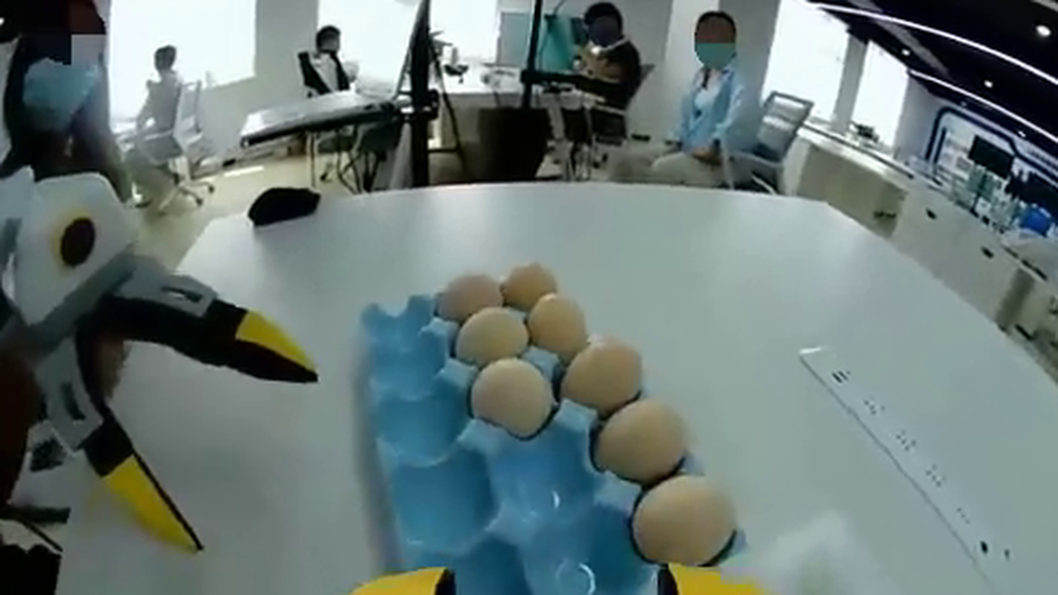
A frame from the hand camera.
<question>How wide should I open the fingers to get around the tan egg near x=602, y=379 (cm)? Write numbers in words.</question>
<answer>four centimetres</answer>
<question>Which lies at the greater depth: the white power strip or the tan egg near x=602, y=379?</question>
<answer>the white power strip</answer>
